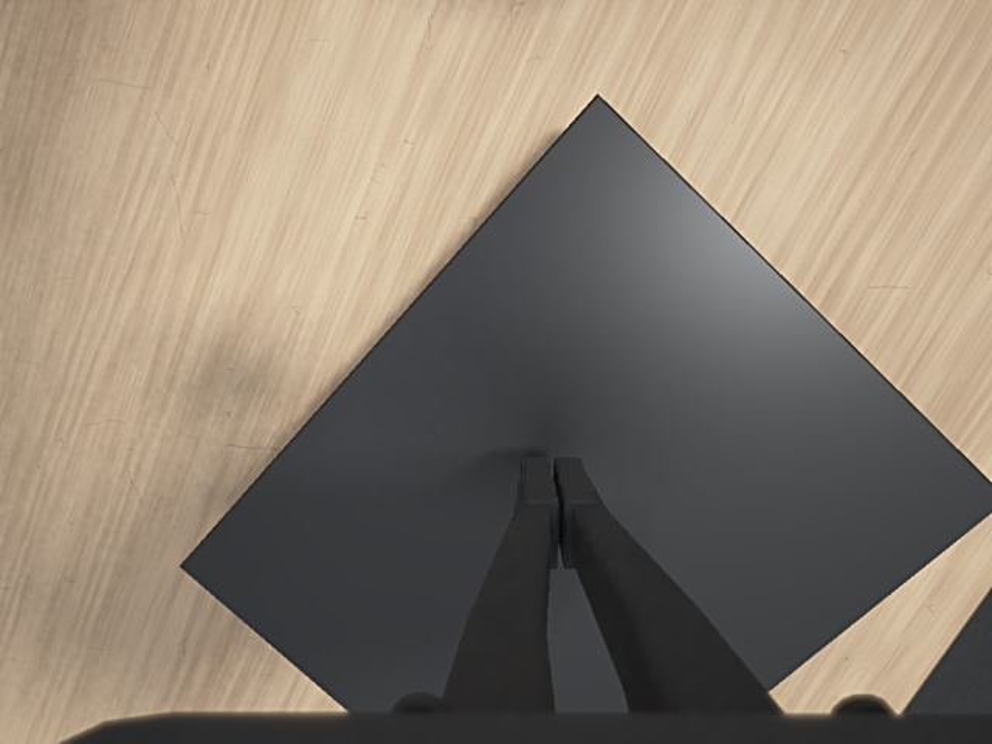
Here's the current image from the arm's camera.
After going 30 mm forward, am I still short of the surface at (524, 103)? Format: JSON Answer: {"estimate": true}
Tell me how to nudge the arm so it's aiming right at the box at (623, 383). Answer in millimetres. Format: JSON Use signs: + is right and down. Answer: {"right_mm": 19, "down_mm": -21}
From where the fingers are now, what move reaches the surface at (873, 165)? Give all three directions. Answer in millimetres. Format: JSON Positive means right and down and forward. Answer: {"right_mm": 88, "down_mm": -77, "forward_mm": 37}
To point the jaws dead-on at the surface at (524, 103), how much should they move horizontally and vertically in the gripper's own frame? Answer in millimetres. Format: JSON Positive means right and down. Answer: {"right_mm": -6, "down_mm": -94}
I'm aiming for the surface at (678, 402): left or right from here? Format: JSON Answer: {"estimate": "right"}
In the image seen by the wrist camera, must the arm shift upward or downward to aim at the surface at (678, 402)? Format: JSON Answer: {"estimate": "up"}
